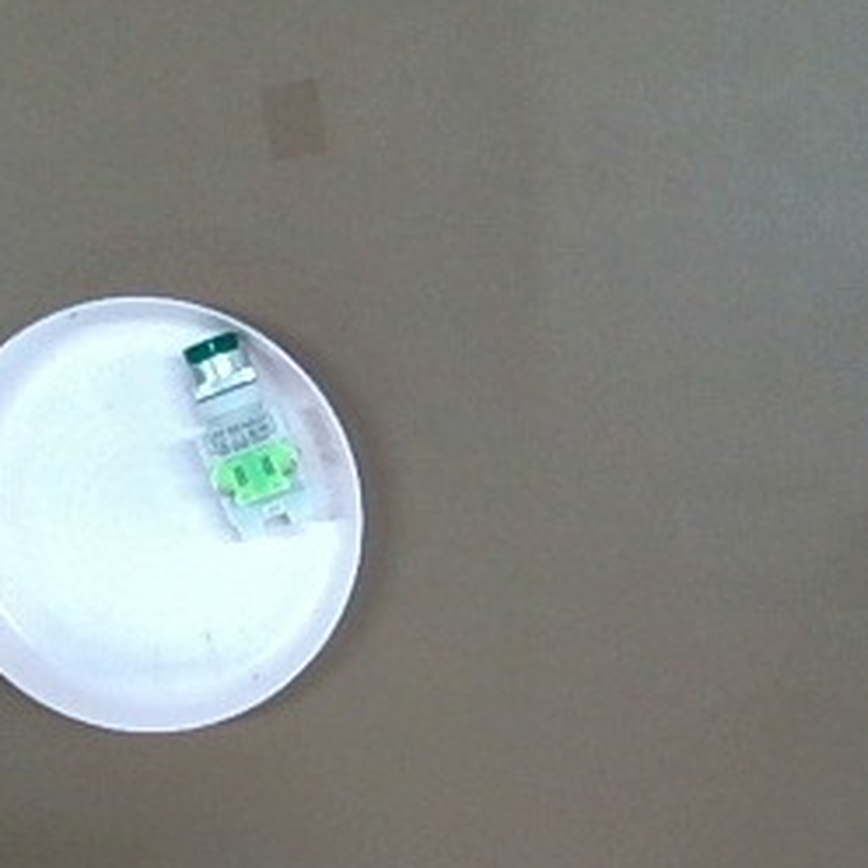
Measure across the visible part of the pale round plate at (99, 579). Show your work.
Actual size: about 18.5 cm
Edge pixels: (145, 299), (145, 729)
Size in pixels = 729 - 299 = 430 px
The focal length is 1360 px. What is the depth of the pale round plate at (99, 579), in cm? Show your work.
Distance from the camera = focal length * actual size / size in pixels = 1360 * 18.5 / 430 = 58.5 cm
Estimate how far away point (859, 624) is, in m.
0.595
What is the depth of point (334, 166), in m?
0.565
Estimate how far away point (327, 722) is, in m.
0.607
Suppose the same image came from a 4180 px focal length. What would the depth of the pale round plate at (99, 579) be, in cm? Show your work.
Distance from the camera = focal length * actual size / size in pixels = 4180 * 18.5 / 430 = 179.8 cm
